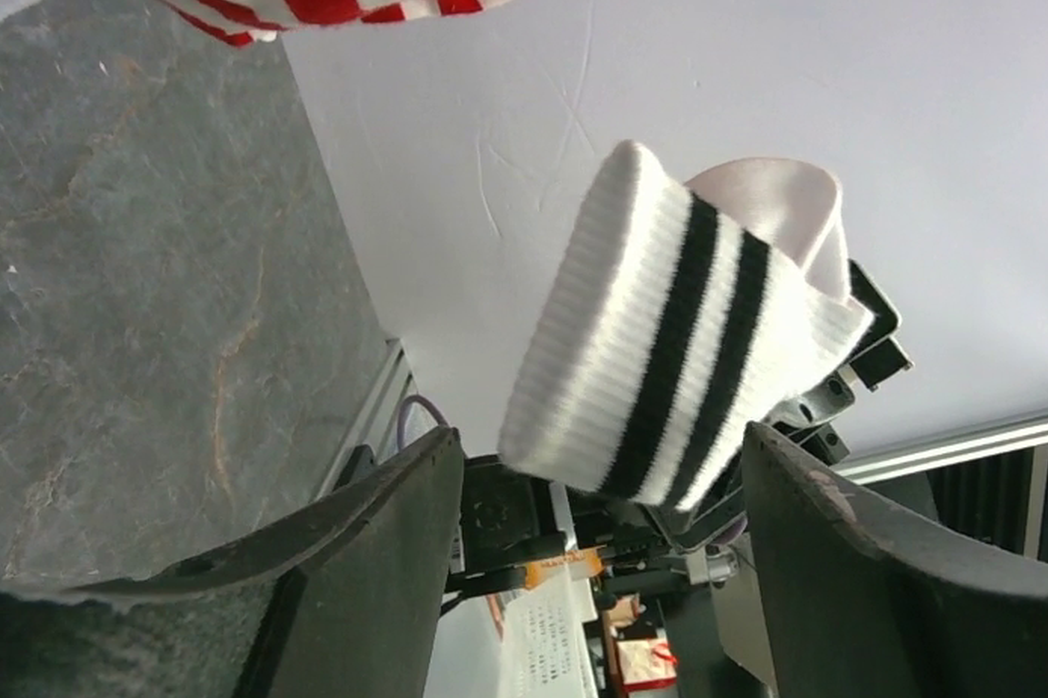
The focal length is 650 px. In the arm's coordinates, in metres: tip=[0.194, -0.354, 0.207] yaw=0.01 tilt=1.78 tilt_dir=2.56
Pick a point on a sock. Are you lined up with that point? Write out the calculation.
Sock: pixel (689, 333)
Where the gripper would land if it went straight down: (599, 440)
Gap right in the picture ≈ -0.018 m, ignoring height (the point only appears right of the landing spot because of the viewpoint)
Gap up in the picture ≈ -0.008 m, ignoring height (the point only appears above the landing spot because of the viewpoint)
Picture right, in the arm's axes = (cos(yaw), sin(yaw)) = (cos(0.01), sin(0.01)) = (1.000, 0.010)
Picture up, in the arm's axes = (-sin(yaw), cos(yaw)) = (-0.010, 1.000)
Move = gap right * picture right + gap up * picture up = -0.018 * (1.000, 0.010) + (-0.008) * (-0.010, 1.000) = (-0.018, -0.008) m
Goal = tip + move = (0.194, -0.354) + (-0.018, -0.008) = (0.176, -0.362) m
Distance to move = sqrt((-0.018)^2 + (-0.008)^2) = 0.01970 m
Lined up (within 0.02 m)? 0.01970 < 0.02, so yes
